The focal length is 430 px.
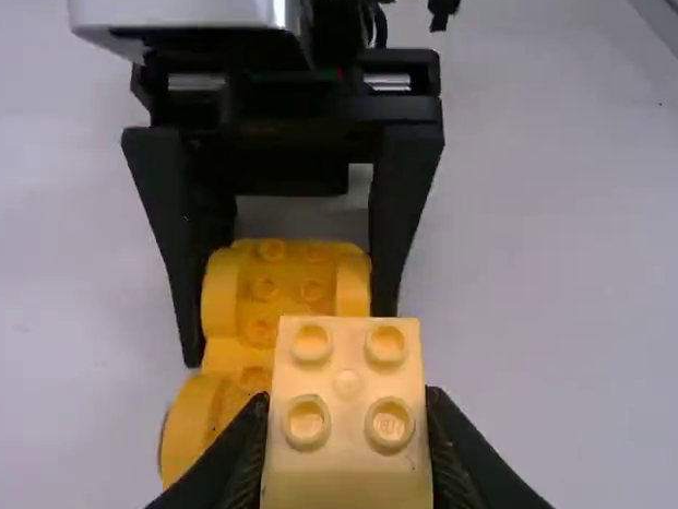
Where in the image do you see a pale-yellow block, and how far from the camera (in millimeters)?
[348,464], 78 millimeters

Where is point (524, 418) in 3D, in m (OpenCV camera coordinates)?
(0.066, 0.058, 0.148)

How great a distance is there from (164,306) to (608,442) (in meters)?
0.172

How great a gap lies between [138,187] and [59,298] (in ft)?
0.262

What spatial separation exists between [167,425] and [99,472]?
0.162ft

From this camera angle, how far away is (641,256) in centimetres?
18.8

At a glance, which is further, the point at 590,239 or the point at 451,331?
the point at 590,239

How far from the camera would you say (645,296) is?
0.580ft

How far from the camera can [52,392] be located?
153mm

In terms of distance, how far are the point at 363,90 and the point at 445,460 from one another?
0.105 m

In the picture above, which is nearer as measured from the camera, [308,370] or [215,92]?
[308,370]

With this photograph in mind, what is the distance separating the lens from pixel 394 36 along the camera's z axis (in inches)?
11.46

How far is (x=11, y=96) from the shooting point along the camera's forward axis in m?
0.250

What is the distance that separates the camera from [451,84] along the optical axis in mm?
261

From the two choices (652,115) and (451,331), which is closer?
(451,331)

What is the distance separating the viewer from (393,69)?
0.450 ft

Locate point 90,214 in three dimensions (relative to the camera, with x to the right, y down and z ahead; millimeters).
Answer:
(-116, -19, 200)

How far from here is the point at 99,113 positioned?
0.794 feet
